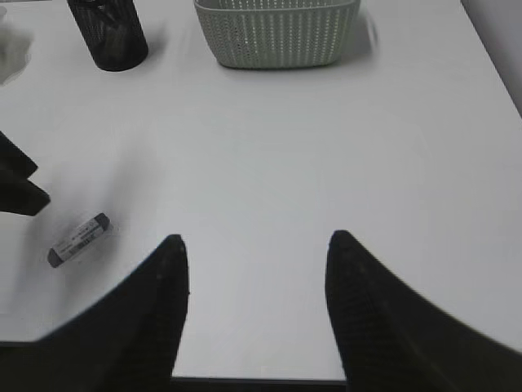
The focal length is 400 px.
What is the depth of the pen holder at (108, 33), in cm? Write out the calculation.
True size ≈ 7.3 cm
Edge pixels: (84, 39), (139, 21)
Size in pixels = √((139 − 84)² + (39 − 21)²) = 58 px
Depth = focal length × true size ÷ size in pixels = 400 × 7.3 ÷ 58 = 50.3 cm
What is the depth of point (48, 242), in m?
0.386
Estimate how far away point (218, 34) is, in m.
0.481
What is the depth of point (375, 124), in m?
0.450
